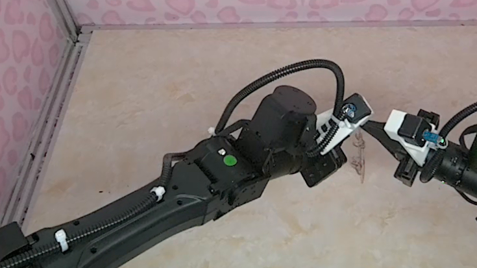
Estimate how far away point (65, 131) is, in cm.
104.7
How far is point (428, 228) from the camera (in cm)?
90.2
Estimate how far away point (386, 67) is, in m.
1.144
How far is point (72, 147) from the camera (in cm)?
102.1
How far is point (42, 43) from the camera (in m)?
1.143
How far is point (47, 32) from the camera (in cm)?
116.6
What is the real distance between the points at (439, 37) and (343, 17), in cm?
24.3
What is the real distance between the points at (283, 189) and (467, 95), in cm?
47.3
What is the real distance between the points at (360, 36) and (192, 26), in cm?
43.0
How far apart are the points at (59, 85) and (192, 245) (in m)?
0.546
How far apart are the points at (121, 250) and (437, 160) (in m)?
0.412
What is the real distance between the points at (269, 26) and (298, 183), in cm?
43.2
